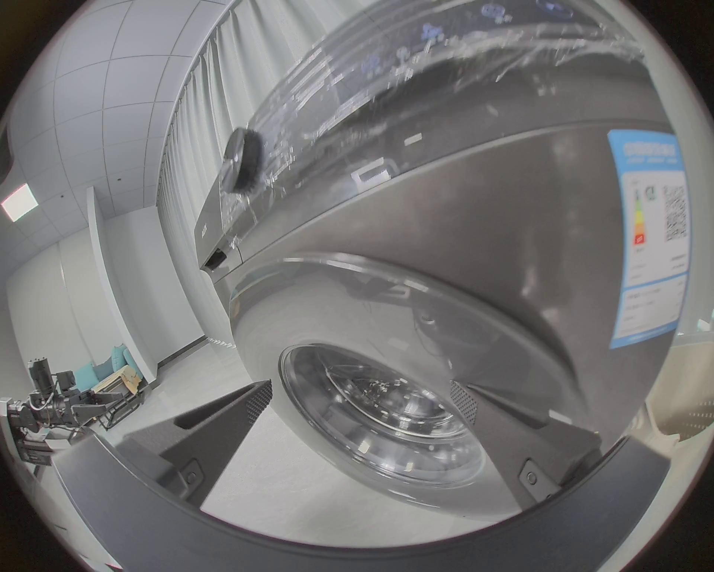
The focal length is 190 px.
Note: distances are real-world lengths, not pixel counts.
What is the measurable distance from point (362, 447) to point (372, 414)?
0.232ft

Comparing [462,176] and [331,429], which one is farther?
[331,429]

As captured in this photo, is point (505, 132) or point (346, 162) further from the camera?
point (346, 162)

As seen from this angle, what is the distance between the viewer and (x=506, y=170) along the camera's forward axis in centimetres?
6.1

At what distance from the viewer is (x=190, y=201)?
1.386 m

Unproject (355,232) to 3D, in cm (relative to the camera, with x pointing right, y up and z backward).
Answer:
(-0.1, 3.2, -11.4)

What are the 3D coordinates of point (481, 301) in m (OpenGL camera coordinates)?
(0.066, -0.008, -0.092)

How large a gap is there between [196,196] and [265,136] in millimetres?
1896

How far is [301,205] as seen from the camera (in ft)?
0.404

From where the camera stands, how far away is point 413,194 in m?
0.086

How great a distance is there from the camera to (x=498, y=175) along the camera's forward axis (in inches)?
2.50

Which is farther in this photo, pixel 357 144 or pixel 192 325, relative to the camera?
pixel 192 325

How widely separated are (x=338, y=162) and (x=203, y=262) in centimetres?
32.6

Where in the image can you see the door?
[387,418]

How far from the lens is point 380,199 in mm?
96

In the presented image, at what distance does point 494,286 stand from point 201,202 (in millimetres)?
1926

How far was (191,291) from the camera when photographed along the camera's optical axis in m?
2.468

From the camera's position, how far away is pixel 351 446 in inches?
12.29
